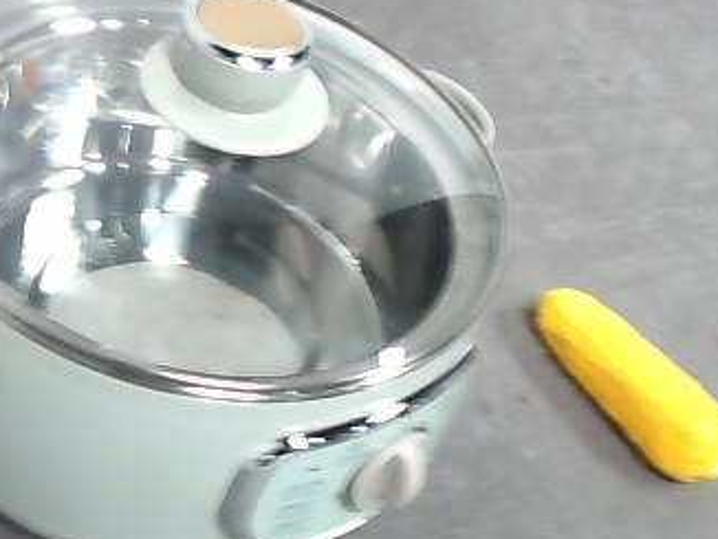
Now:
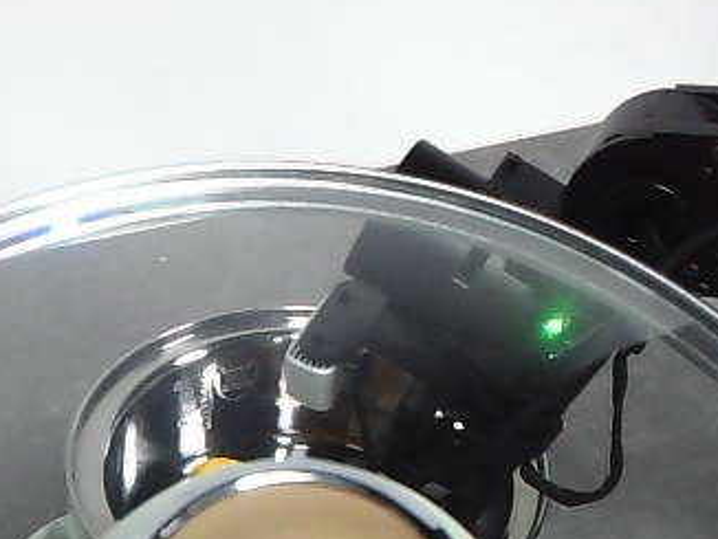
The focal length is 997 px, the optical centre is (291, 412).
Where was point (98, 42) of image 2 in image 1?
out of view
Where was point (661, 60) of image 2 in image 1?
out of view
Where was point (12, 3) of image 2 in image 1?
out of view
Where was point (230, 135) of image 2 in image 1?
out of view
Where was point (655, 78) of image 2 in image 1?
out of view
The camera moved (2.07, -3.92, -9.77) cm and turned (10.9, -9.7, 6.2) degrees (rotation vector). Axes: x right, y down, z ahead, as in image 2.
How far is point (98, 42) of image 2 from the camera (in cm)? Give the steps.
In image 1: out of view, so can't triangulate
Estimated depth ≈ 78.6 cm
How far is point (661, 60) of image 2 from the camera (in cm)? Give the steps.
In image 1: out of view, so can't triangulate
Estimated depth ≈ 106.5 cm
